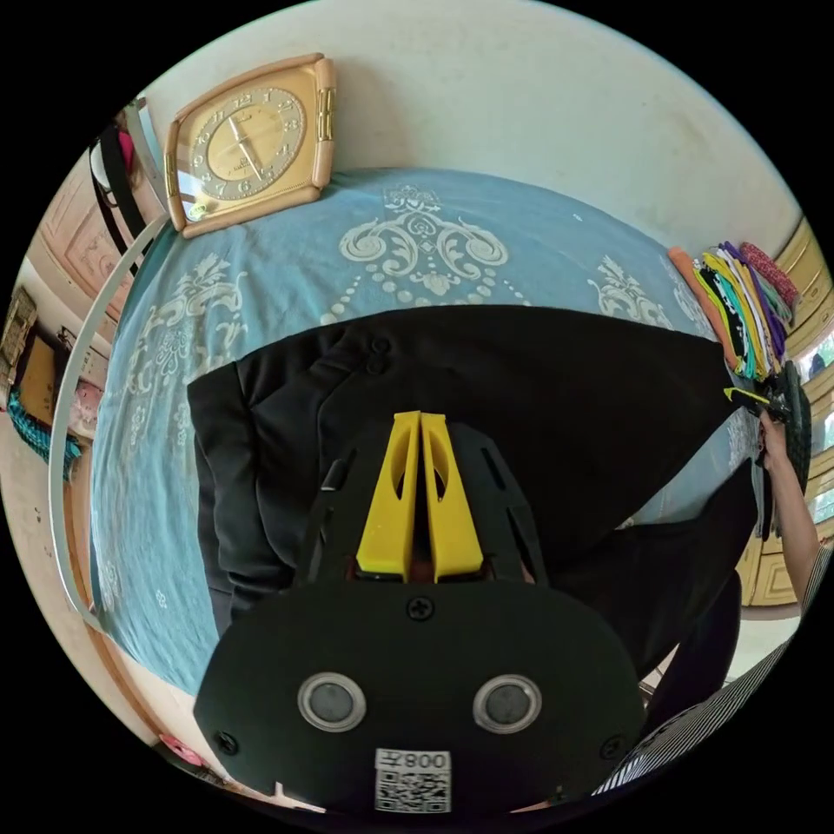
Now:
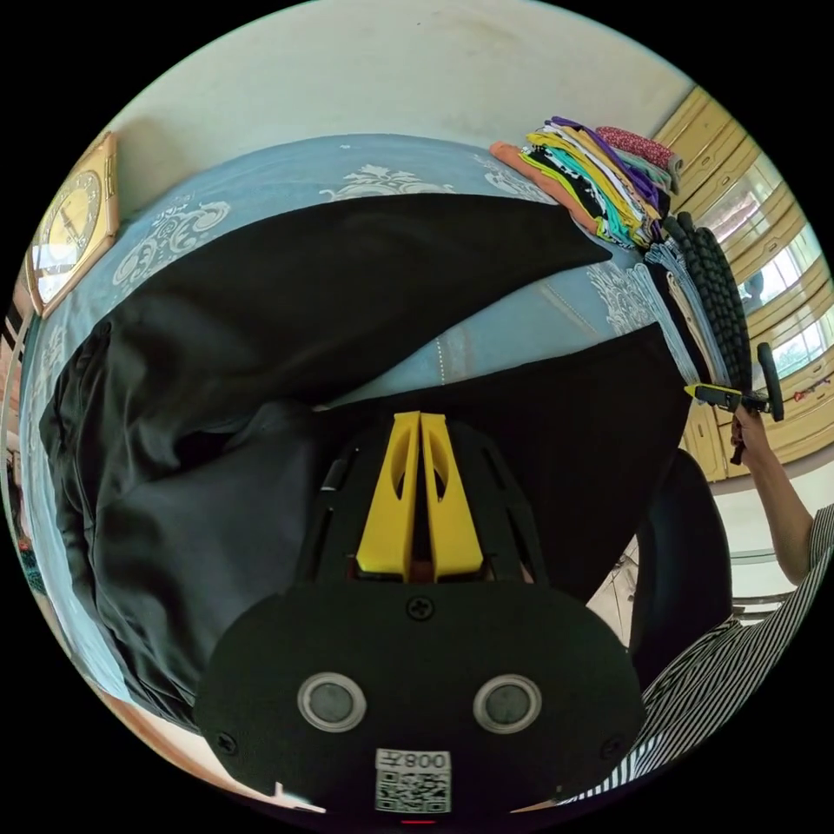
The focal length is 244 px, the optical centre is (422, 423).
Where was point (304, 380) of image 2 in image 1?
[622, 501]
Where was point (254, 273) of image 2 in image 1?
[579, 375]
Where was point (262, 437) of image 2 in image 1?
[616, 544]
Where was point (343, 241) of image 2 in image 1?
[628, 369]
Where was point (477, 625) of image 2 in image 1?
on the gripper
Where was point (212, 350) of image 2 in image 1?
[557, 445]
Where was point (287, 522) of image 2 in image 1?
[602, 594]
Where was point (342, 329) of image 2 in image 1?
[634, 462]
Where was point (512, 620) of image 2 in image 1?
on the gripper
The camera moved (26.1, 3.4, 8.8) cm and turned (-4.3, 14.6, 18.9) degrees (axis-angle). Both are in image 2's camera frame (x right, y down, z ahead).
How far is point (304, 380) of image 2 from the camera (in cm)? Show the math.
Same point in image 1: (622, 501)
Lens distortion: too large to triangulate
Estimated depth ≈ 16.9 cm
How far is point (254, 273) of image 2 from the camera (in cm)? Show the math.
Same point in image 1: (579, 375)
Lens distortion: too large to triangulate
Estimated depth ≈ 18.9 cm
